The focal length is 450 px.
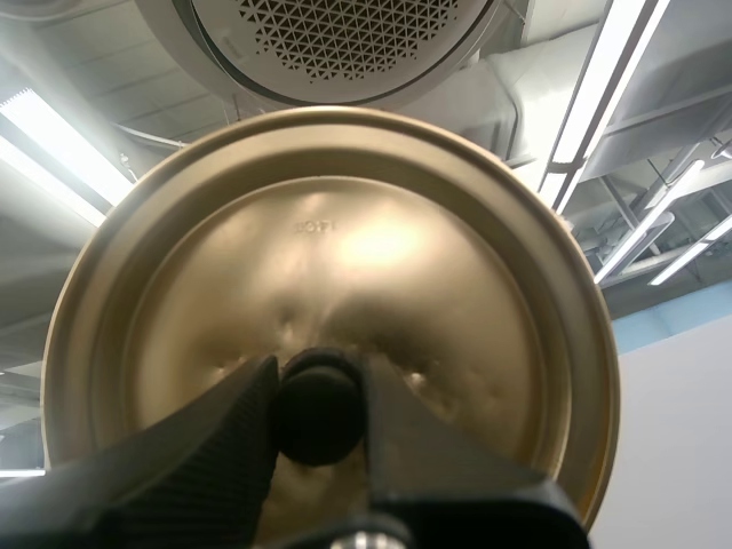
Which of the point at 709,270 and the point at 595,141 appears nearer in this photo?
the point at 595,141

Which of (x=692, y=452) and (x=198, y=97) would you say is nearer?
(x=692, y=452)

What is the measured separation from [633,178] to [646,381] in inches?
168.78

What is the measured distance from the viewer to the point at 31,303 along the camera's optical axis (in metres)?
2.33

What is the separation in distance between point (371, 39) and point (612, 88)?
1.72 meters

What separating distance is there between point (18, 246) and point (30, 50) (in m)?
0.92

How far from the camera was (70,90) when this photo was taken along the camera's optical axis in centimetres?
168.6

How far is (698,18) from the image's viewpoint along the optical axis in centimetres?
180.6

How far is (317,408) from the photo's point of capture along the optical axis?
116 millimetres

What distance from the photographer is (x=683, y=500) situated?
0.44 metres

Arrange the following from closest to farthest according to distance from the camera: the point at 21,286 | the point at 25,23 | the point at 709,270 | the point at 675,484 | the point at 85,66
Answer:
the point at 675,484 → the point at 25,23 → the point at 85,66 → the point at 21,286 → the point at 709,270

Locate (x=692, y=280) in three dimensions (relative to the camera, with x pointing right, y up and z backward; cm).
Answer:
(354.6, -8.6, -490.1)

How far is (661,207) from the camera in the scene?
328.5 cm

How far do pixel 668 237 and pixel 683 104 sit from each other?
2950 mm

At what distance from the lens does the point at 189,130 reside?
6.565 ft

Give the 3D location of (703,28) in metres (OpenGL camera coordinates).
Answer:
(1.383, 1.029, -1.851)

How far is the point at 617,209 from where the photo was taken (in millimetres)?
4372

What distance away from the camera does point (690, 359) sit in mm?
495

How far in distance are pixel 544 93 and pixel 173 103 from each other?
1617 mm

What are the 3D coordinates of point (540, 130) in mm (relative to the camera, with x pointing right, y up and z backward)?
(788, 674, -2098)

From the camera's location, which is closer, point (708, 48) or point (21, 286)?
point (708, 48)

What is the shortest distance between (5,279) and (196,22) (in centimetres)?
248.4

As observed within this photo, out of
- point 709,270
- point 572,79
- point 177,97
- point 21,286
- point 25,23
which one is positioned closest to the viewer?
point 25,23
